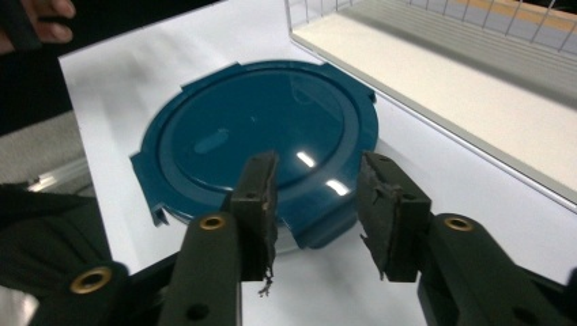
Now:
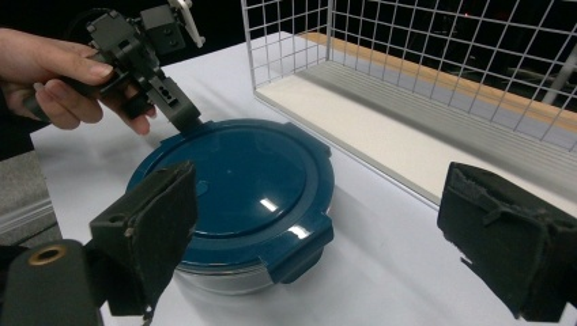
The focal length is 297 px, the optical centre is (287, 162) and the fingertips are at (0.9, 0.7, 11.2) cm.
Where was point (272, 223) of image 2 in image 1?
[301, 179]
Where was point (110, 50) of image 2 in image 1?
out of view
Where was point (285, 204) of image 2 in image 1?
[317, 157]
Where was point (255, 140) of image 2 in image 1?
[286, 84]
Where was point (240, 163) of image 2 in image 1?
[267, 110]
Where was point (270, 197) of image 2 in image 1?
[300, 149]
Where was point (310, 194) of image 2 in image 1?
[348, 147]
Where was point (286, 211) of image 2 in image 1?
[318, 165]
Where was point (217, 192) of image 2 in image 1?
[238, 142]
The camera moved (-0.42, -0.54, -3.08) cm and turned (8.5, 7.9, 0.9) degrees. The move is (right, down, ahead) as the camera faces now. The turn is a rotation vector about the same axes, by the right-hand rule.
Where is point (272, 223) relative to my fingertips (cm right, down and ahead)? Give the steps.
Same point in image 1: (301, 179)
Lens distortion: small
Without the rotation = (301, 179) rotated by (-8.5, -7.9, -0.9) degrees = (260, 224)
Parallax in x = 260 − 272 = -12 px
Pixels from centre = 260 − 287 = -27 px
Depth = (focal length × move right − pixels from centre × move ahead) ÷ parallax = (297 × (-0.42) − (-27) × (-3.08)) ÷ (-12) = (-124.74 − 83.16) ÷ (-12) = -207.9 ÷ (-12) = 17.3 cm
Right of the camera = (x − centre x) × depth ÷ focal length = (272 − 287) × 17.3 ÷ 297 = -0.9 cm
Down from the camera = (y − centre y) × depth ÷ focal length = (223 − 162) × 17.3 ÷ 297 = 3.6 cm
Offset = (right, down, depth) − fingertips = (-0.9, 3.6, 17.3) − (0.9, 0.7, 11.2) = (-1.8, 2.9, 6.1) cm
Between the fingers? no
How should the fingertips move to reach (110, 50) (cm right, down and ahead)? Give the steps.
Same point in image 1: out of view, so can't triangulate
Depth by eye ≈ 23.2 cm
Right of the camera ≈ -14.0 cm
Down from the camera ≈ -8.8 cm
Offset = (right, down, depth) − fingertips = (-14.0, -8.8, 23.2) − (0.9, 0.7, 11.2) = (-14.9, -9.5, 12.0) cm
Between the fingers? no
